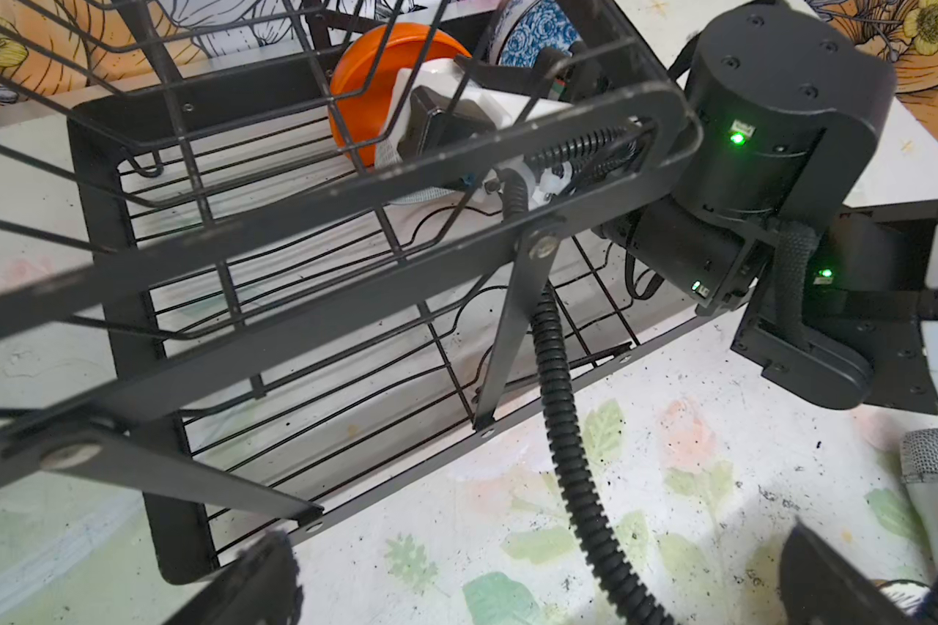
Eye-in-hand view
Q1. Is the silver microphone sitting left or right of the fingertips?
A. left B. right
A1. B

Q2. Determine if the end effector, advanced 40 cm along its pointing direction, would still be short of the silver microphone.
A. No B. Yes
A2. A

